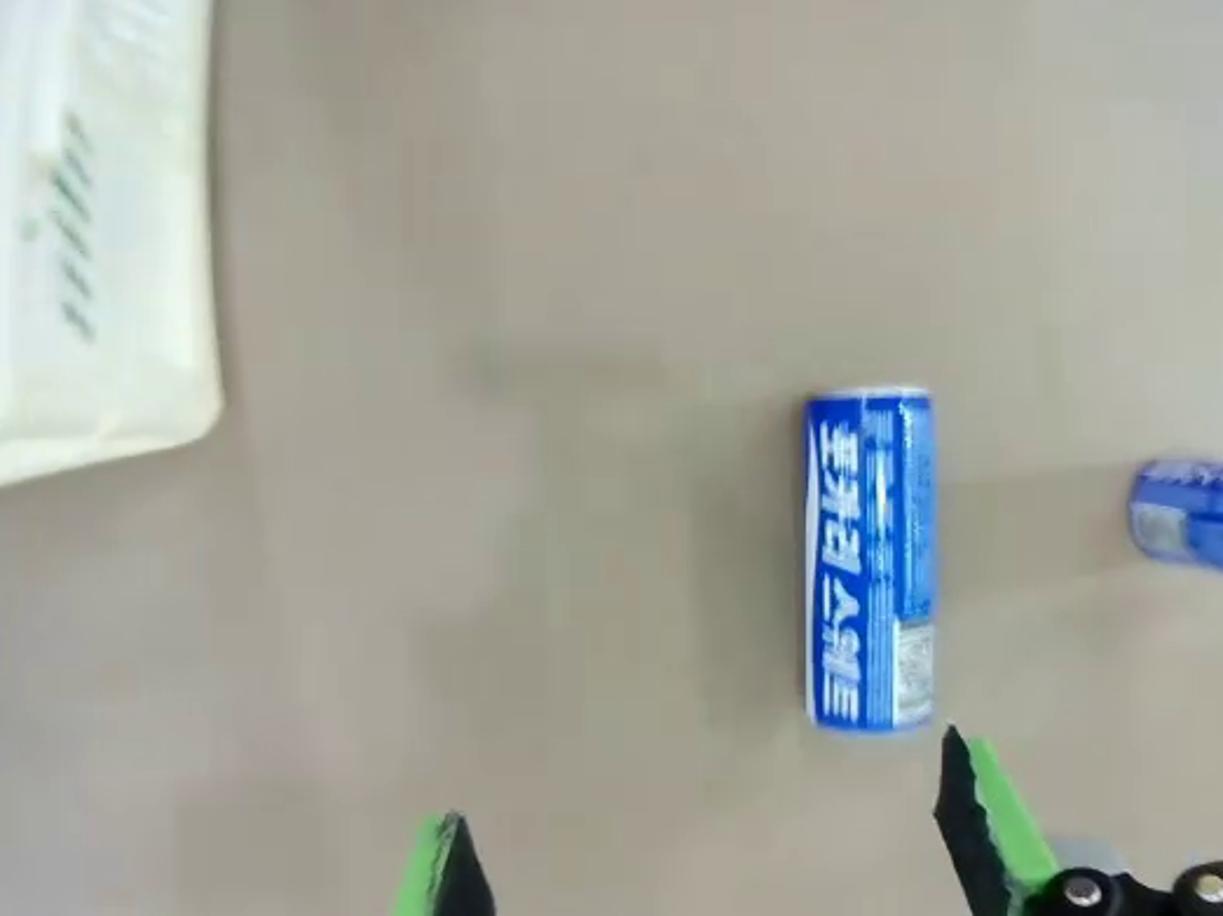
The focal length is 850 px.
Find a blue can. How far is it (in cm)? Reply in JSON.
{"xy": [872, 443], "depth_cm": 30.3}
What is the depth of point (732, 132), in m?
0.327
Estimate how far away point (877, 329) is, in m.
0.348
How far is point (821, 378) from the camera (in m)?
0.346
